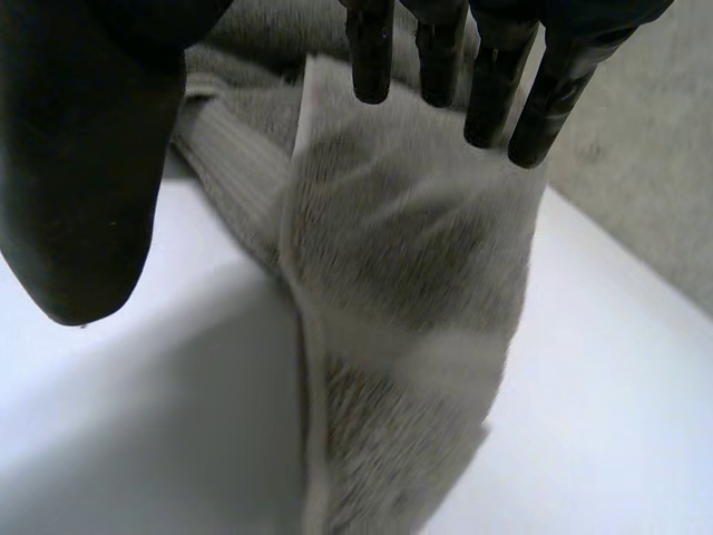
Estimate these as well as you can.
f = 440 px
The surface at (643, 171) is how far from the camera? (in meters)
~0.588 meters

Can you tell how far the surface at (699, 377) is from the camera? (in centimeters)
~40.4 centimeters

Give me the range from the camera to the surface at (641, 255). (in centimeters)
~61.7 centimeters

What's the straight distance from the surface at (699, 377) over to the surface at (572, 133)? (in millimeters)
~365 millimeters

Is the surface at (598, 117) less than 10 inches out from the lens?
no

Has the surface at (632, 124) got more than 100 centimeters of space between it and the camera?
no

